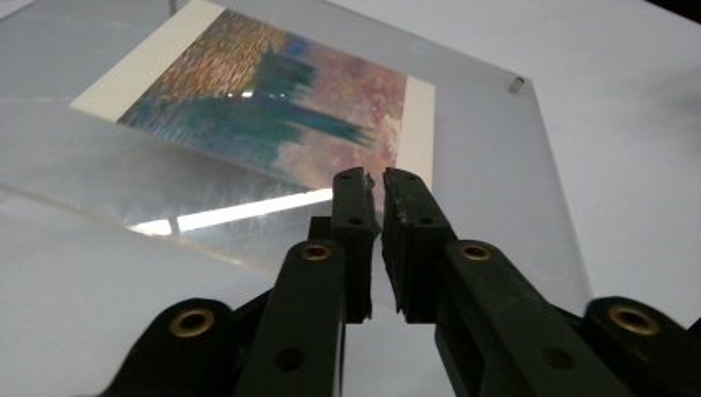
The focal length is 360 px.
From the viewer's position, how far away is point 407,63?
1.074 feet

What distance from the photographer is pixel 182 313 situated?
0.06 meters

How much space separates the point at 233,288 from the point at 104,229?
0.08 m

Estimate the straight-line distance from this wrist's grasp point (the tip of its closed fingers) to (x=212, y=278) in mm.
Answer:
107

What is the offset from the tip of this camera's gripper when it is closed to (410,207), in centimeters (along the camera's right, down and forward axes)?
(0.5, -0.5, -2.5)

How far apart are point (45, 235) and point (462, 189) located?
23.7cm

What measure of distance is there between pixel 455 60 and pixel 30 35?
1.187ft

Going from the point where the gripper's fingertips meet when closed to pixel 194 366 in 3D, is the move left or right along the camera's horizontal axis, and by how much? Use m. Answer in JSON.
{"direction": "left", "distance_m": 0.032}

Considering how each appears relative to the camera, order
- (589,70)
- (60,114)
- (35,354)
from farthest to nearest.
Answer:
(589,70) > (60,114) > (35,354)

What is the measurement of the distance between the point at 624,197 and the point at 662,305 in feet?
0.26

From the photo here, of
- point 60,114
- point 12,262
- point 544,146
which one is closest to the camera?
point 12,262

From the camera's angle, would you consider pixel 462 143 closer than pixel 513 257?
No

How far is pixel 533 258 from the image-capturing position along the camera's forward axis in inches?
8.22

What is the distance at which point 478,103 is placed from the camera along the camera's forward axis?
302 mm

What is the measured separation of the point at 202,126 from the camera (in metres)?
0.21

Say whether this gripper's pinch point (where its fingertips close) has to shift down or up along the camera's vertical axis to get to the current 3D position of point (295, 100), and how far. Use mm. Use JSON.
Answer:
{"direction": "up", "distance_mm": 69}

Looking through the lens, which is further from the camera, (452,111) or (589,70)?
(589,70)

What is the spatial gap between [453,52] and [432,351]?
0.29 meters

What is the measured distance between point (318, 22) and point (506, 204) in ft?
0.84

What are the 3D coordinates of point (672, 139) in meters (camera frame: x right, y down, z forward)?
(0.271, -0.050, 0.300)

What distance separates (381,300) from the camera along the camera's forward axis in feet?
0.60

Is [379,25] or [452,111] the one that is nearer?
[452,111]

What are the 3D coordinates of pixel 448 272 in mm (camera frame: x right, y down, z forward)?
(20, 15, 72)

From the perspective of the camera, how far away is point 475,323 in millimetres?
61

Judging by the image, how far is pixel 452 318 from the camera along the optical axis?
7.4cm

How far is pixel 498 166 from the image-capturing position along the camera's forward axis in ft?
0.84

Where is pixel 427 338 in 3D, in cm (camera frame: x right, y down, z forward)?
(3.7, 6.7, 17.2)
